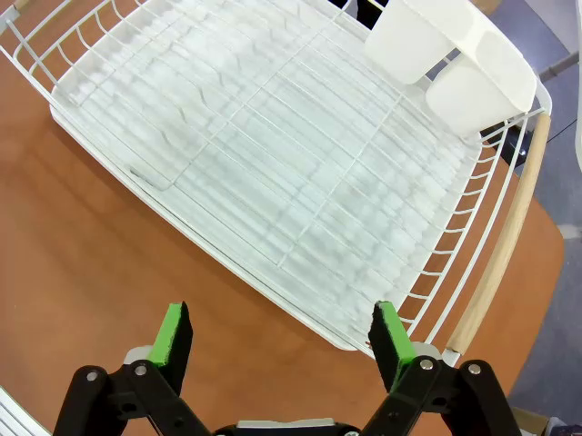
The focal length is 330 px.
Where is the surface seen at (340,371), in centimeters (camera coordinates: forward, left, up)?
(29.4, -4.7, -14.2)

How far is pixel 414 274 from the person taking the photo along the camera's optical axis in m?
0.319

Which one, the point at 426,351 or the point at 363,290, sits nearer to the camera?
the point at 426,351

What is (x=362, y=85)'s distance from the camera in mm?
332

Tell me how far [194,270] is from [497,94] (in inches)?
12.24

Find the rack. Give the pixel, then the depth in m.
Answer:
(273, 182), 0.302 m

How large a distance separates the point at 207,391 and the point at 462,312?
279mm

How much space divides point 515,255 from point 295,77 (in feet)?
1.119

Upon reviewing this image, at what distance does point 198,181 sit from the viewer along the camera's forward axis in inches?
11.35

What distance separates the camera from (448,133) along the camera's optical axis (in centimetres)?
34.5

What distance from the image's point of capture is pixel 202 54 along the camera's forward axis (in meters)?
0.299

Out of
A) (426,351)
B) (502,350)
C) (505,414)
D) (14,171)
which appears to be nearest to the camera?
(505,414)

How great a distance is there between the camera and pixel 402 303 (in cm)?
31.3

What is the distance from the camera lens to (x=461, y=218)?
33.8cm

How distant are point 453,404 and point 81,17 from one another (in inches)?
18.89

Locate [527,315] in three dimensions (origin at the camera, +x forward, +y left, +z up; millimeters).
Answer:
(347, -315, -122)

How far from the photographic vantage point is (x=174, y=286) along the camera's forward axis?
276 millimetres
